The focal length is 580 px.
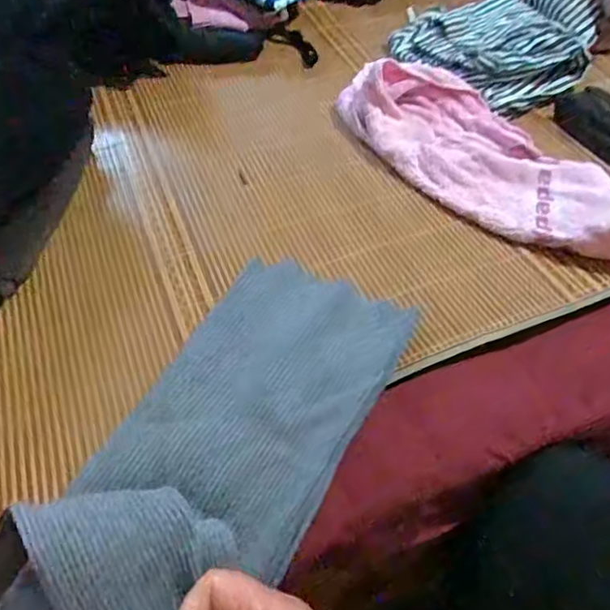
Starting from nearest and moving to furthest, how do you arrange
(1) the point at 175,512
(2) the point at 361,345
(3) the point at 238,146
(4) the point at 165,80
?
(1) the point at 175,512 < (2) the point at 361,345 < (3) the point at 238,146 < (4) the point at 165,80

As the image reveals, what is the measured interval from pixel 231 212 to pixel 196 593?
41.4 cm

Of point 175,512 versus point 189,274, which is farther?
point 189,274

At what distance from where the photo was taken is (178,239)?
0.616 meters

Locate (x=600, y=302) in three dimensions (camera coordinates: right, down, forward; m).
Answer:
(0.290, -0.003, 0.563)

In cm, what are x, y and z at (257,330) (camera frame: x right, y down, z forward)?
(-4.2, 2.2, 52.8)

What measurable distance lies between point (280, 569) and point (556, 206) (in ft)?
1.535

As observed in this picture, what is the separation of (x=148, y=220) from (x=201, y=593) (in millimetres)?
409

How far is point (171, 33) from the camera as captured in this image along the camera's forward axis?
83.0 centimetres

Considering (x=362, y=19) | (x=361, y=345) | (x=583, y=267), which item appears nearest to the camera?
(x=361, y=345)

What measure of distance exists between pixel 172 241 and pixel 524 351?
14.47 inches

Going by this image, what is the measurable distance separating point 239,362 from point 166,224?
206 millimetres

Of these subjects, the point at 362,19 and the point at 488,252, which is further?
the point at 362,19

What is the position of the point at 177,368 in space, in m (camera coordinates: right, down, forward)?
(-0.106, 0.052, 0.492)

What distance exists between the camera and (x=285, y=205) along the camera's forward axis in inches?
25.90

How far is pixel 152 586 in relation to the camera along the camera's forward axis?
0.368 m

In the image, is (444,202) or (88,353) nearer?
(88,353)

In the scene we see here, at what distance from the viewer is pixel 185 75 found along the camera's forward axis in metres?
0.823

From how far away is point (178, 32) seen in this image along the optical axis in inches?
32.91

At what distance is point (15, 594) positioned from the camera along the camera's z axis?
38.2cm

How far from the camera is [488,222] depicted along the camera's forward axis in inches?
24.65

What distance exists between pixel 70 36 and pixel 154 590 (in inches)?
27.24

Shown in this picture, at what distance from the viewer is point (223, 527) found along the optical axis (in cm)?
40.7
